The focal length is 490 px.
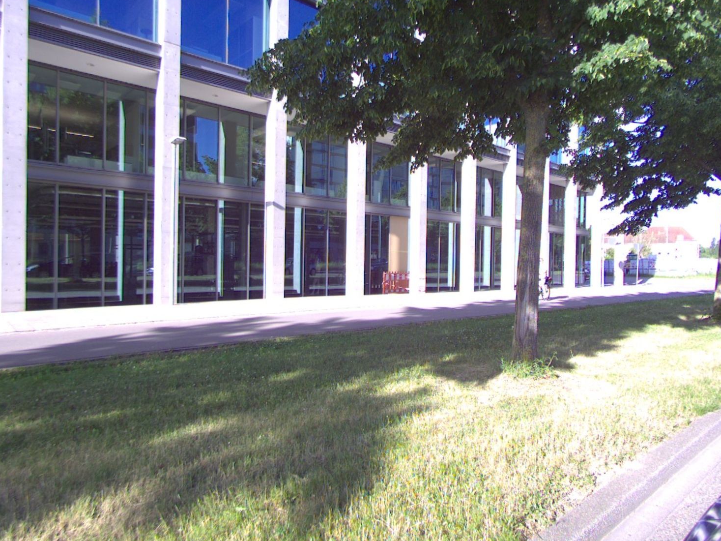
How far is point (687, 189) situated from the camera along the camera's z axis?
13.9 m

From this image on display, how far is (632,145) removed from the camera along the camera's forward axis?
14672mm

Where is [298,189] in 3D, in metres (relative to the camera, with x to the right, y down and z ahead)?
(-2.75, -3.47, 21.44)

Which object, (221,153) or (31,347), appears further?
(221,153)

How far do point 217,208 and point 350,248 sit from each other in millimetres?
5497

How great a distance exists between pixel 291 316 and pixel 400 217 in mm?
12336

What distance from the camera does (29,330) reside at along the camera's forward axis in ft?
29.7

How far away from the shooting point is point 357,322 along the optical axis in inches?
448

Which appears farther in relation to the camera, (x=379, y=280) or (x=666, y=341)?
(x=379, y=280)

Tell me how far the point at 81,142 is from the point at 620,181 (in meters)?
23.0

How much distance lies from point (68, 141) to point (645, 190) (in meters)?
25.8

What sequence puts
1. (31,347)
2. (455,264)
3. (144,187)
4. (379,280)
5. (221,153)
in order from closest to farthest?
(31,347) < (144,187) < (221,153) < (379,280) < (455,264)

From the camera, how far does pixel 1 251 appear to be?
1104cm

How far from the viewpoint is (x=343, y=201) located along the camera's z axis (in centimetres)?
2058

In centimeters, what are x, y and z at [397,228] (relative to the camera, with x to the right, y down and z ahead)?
(174, -189, 2321)

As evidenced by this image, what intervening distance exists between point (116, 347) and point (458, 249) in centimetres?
2348

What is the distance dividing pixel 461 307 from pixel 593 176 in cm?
552

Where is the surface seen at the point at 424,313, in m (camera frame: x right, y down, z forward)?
(1.78, 1.14, 13.65)

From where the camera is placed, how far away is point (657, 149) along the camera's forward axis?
43.7ft

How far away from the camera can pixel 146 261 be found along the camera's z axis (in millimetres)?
15291

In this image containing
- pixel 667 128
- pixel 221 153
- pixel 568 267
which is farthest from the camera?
pixel 568 267

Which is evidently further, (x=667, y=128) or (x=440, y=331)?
(x=667, y=128)

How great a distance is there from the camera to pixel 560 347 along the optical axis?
27.9 ft
